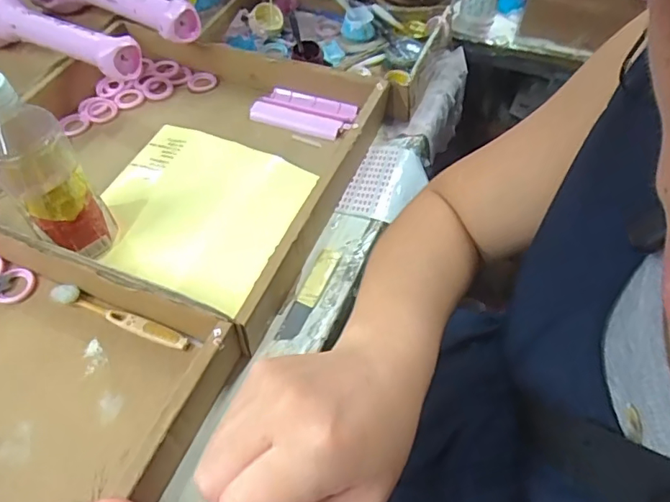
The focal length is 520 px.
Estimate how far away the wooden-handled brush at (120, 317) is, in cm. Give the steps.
Edge pixels: (52, 288), (190, 346)
Actual size parallel to the image plane ≈ 13.1 cm
Size in the image = sqrt((190 - 52)^2 + (346 - 288)^2) = 150 px
Distance from the camera = focal length * actual size / size in the image = 520 * 13.1 / 150 = 45.4 cm
